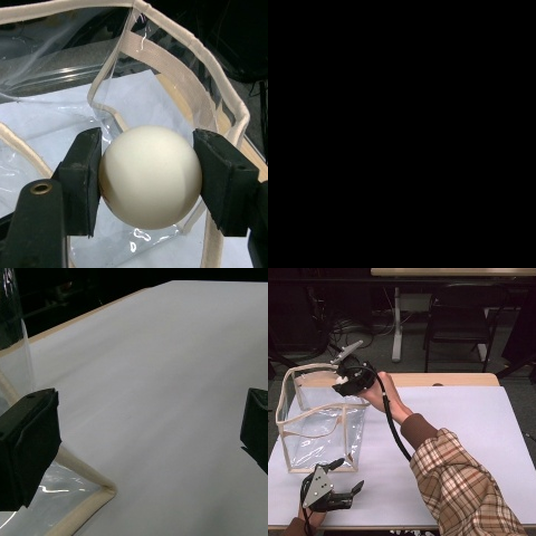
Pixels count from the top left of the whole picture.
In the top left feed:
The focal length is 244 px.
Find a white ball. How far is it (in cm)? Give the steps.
Pixel: (150, 176)
Edge pixels: (150, 125), (150, 229)
Size in the image = 229 - 125 = 104 px
Real size ≈ 3.9 cm
Distance = focal length * real size / size in the image = 244 * 3.9 / 104 = 9.2 cm
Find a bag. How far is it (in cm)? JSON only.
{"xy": [3, 112], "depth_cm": 36.1}
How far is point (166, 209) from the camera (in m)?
0.084
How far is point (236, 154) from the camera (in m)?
0.080
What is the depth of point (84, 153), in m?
0.083
